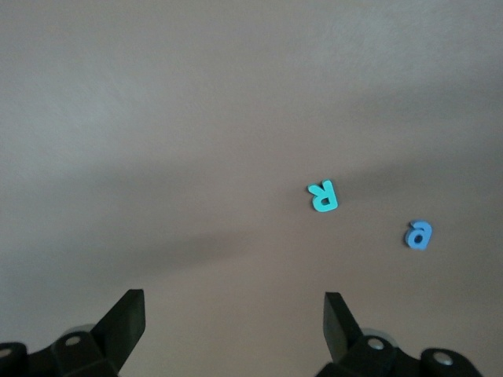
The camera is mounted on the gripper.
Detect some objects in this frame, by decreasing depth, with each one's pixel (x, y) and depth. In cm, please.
1. blue letter a: [418, 237]; 35.1 cm
2. teal letter R: [324, 199]; 34.0 cm

